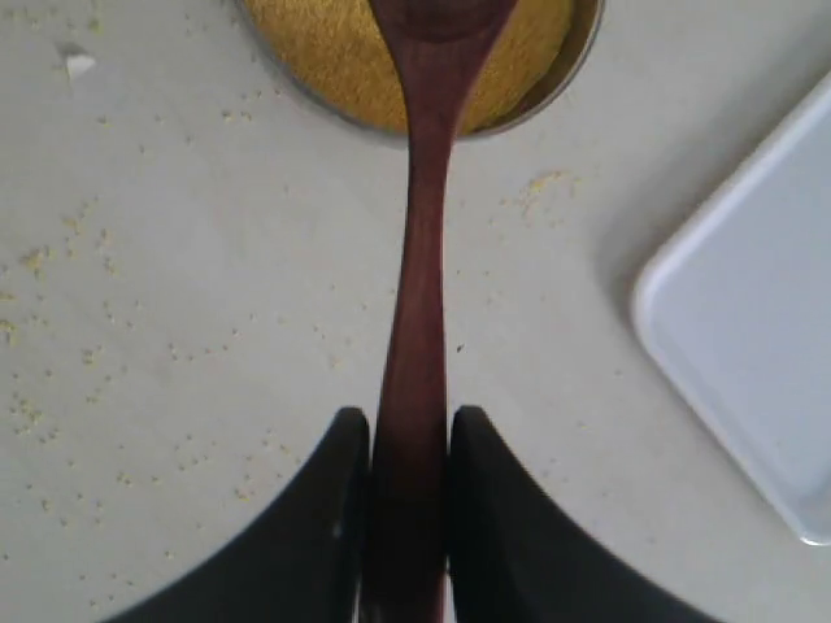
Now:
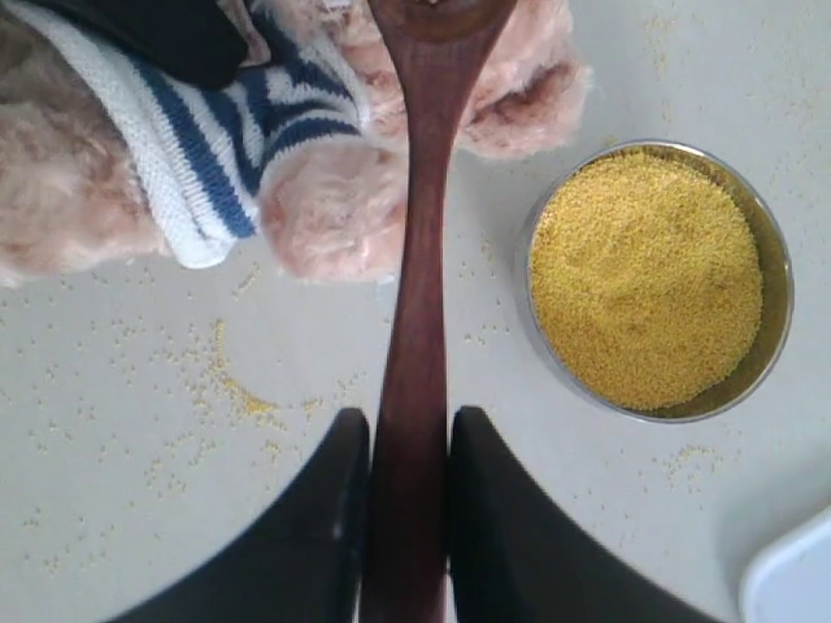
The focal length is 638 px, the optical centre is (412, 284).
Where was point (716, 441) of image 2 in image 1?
[569, 160]
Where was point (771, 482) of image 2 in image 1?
[641, 187]
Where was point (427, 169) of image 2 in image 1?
moved
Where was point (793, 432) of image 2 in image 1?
[655, 124]
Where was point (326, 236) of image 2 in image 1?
out of view
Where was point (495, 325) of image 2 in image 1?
[260, 92]
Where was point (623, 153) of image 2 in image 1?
out of view
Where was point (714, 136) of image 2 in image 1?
out of view
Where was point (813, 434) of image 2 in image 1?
[677, 119]
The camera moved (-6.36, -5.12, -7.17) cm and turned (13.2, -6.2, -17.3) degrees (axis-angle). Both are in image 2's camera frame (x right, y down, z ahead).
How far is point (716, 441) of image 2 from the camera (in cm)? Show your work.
Match in image 1: (569, 160)
Lens distortion: small
Without the rotation = (569, 160) rotated by (-13.2, 6.2, 17.3) degrees = (651, 369)
Parallax in y = 369 - 441 = -72 px
Pixels from centre = 369 - 284 = 85 px
Depth = (focal length * move down - pixels from centre * move ahead) / parallax = (638 * (-5.12) - 85 * (-7.17)) / (-72) = (-3266.56 - (-609.45)) / (-72) = -2657.11 / (-72) = 36.9 cm
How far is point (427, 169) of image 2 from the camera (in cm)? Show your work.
Match in image 1: it moved, so can't triangulate
Estimated depth: about 11.3 cm
